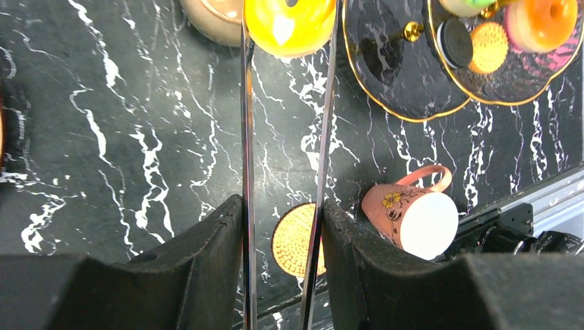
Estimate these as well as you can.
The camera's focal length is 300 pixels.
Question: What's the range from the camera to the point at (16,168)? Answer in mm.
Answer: The point at (16,168) sits about 292 mm away.

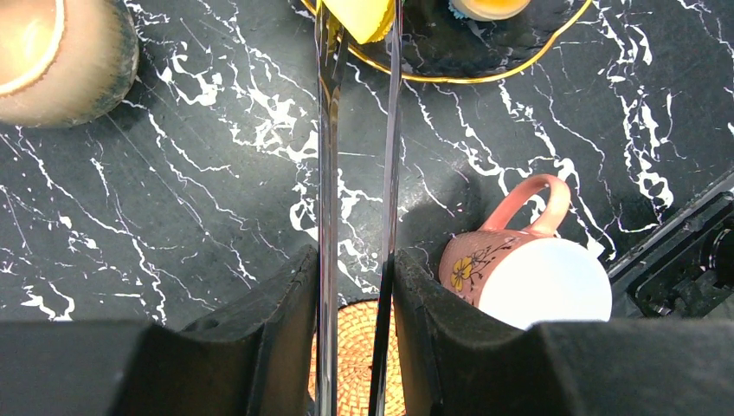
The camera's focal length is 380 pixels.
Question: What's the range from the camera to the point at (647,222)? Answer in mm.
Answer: The point at (647,222) sits about 330 mm away.

